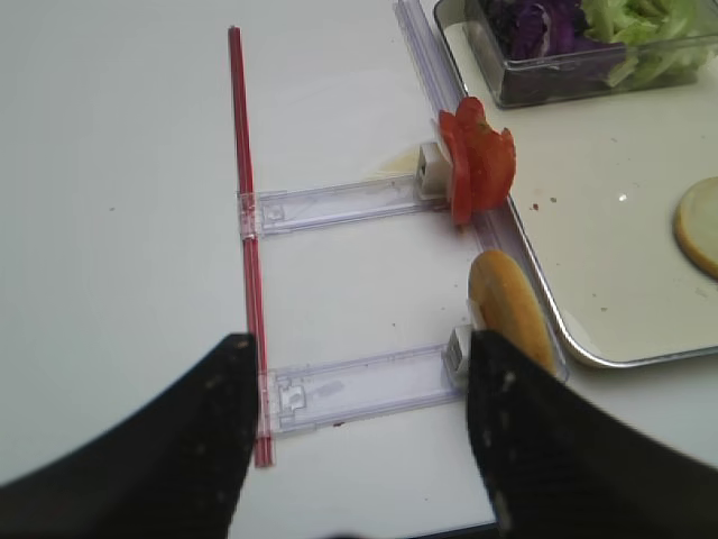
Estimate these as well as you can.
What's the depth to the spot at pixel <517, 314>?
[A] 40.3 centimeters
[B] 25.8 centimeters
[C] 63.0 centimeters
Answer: [B] 25.8 centimeters
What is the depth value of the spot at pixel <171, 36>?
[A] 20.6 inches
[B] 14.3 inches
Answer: [A] 20.6 inches
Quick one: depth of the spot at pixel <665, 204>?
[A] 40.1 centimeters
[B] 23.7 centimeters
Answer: [A] 40.1 centimeters
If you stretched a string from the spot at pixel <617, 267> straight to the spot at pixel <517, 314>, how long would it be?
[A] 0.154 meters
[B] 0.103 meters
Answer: [A] 0.154 meters
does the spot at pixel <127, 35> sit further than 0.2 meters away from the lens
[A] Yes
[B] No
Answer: [A] Yes
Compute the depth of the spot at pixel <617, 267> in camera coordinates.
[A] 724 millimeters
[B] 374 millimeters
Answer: [B] 374 millimeters
